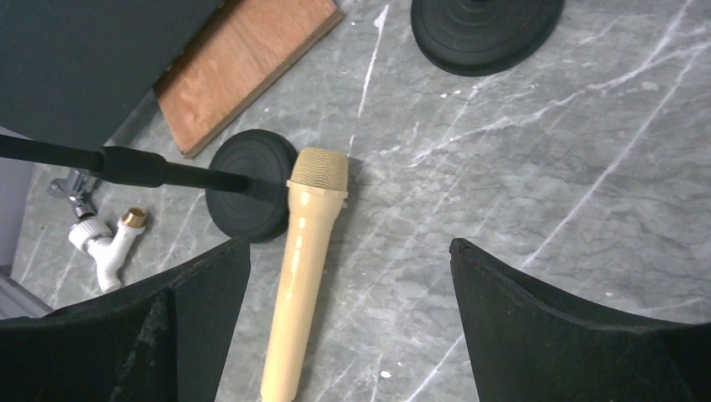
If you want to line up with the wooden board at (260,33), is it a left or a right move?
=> left
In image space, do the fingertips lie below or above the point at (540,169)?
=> below
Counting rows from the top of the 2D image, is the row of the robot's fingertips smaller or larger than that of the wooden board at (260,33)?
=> larger
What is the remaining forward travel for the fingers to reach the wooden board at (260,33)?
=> approximately 26.6cm
